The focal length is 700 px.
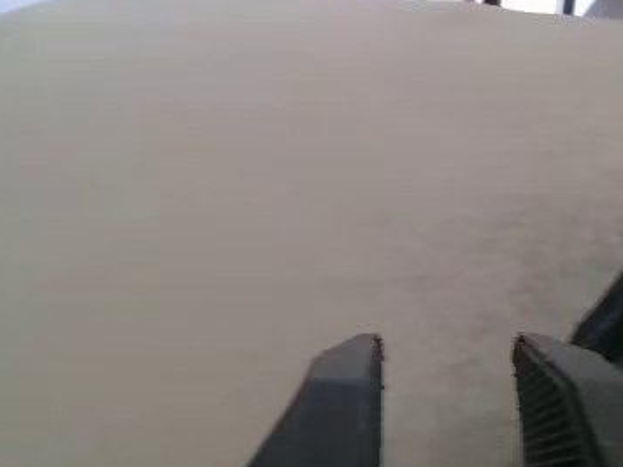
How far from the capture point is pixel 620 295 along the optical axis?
0.571 ft

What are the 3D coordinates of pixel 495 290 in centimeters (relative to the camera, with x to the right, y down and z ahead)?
(6.4, 2.0, 23.5)

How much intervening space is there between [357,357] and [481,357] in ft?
0.423

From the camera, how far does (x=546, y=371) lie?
8.1cm

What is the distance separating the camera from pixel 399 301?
0.773 feet

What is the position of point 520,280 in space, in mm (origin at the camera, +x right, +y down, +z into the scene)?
(74, 16, 239)

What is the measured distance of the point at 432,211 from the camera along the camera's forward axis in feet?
0.926

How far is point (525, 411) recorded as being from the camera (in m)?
0.088

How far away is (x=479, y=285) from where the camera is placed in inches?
9.41

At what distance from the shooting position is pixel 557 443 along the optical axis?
0.243 ft

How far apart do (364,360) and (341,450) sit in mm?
20

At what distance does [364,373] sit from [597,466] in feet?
0.097

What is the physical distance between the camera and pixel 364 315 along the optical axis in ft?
0.756

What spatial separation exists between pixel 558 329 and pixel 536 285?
0.085 feet

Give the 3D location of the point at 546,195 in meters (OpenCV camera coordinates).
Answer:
(0.100, -0.016, 0.288)

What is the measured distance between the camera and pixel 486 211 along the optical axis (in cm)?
28.0
